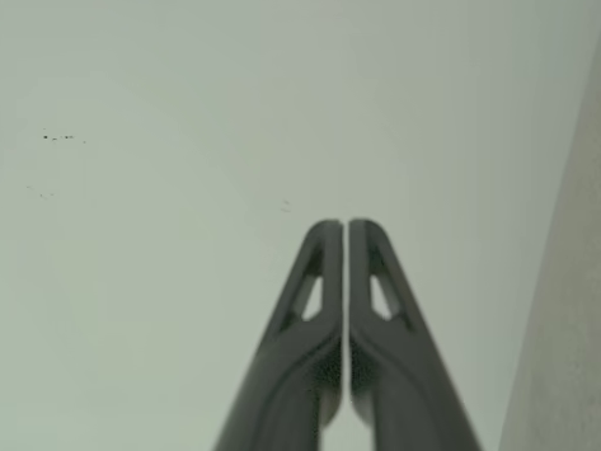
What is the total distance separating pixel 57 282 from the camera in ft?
2.608

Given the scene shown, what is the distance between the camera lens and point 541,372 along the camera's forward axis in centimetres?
45.2

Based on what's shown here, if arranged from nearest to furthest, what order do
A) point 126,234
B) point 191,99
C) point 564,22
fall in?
point 564,22 → point 191,99 → point 126,234

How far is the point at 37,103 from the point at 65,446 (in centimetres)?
53.4

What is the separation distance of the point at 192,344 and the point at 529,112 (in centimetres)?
49.2

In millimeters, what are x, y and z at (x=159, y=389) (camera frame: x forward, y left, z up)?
(846, 187, -217)

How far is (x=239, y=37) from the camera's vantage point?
60.9cm

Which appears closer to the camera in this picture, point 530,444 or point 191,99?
point 530,444

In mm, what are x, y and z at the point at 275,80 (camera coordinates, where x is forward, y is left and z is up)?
(631, 26, 149)

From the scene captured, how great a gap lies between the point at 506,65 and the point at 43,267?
593mm

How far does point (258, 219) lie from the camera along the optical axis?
2.402ft

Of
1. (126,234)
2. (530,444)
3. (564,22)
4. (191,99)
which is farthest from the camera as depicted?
(126,234)

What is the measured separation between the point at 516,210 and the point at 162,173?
40.5 centimetres

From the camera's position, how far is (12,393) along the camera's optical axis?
2.946 feet

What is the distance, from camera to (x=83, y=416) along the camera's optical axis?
899mm

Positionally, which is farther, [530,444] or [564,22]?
[564,22]

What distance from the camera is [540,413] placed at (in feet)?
1.507

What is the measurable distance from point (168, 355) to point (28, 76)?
0.375 metres

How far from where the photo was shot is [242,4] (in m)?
0.589

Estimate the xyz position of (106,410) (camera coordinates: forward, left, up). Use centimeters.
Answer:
(88.7, 26.9, -25.7)

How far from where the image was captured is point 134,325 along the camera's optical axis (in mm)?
795

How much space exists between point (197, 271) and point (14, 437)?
436 millimetres

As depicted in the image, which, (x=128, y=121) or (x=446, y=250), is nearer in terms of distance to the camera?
(x=128, y=121)
